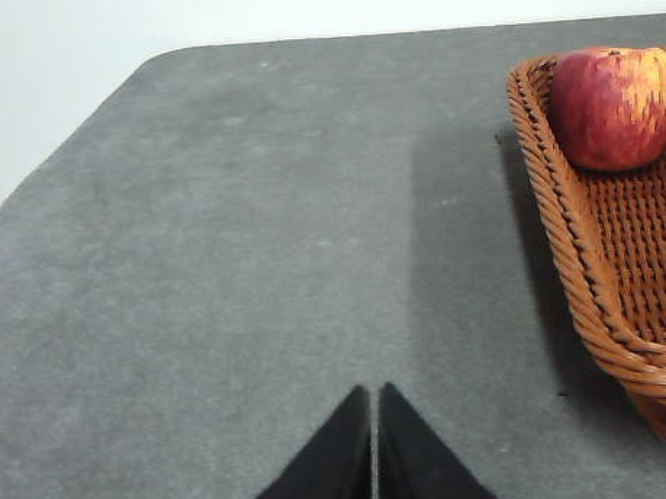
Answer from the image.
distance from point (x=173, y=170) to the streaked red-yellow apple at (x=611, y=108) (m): 0.294
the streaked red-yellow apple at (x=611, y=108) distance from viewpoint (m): 0.348
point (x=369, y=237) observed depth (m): 0.378
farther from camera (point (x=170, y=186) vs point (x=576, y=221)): point (x=170, y=186)
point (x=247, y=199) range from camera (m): 0.430
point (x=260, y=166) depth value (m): 0.469
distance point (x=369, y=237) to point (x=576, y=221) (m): 0.140
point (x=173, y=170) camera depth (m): 0.477
